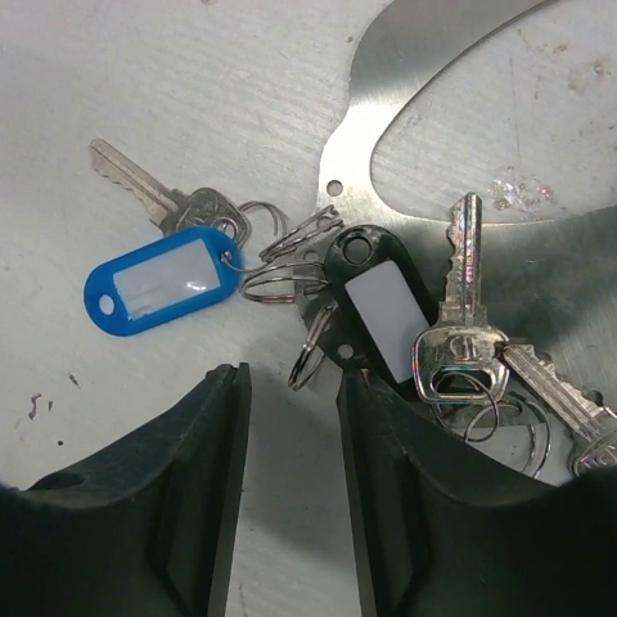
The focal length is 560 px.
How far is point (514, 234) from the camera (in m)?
0.142
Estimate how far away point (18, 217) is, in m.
0.166
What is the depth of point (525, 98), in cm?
13.9
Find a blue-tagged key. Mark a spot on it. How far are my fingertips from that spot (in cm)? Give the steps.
Where the fingertips would meet: pixel (292, 376), depth ≈ 14.9 cm
Blue-tagged key: pixel (170, 277), depth ≈ 15.7 cm
Forward = object depth - fingertip depth = 15.7 - 14.9 = 0.8 cm
Right of the fingertips ≈ -3.5 cm
Down from the fingertips ≈ -2.7 cm
Total distance = sqrt(forward^2 + right^2 + down^2) = sqrt(0.8^2 + (-3.5)^2 + (-2.7)^2) = 4.5 cm
